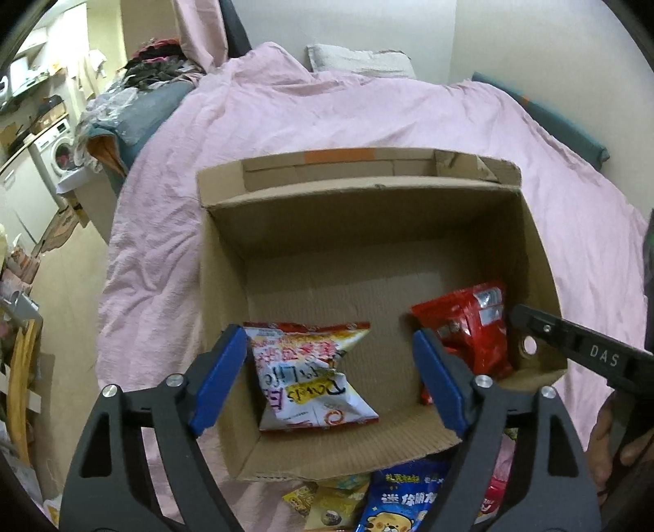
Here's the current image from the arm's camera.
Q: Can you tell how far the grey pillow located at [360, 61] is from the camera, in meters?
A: 1.074
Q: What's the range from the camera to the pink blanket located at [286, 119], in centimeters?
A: 59.9
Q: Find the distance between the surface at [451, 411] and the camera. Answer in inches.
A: 2.6
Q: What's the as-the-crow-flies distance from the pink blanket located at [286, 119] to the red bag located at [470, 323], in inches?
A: 25.4
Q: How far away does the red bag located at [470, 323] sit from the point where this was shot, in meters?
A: 0.200
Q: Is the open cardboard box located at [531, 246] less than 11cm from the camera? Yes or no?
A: no
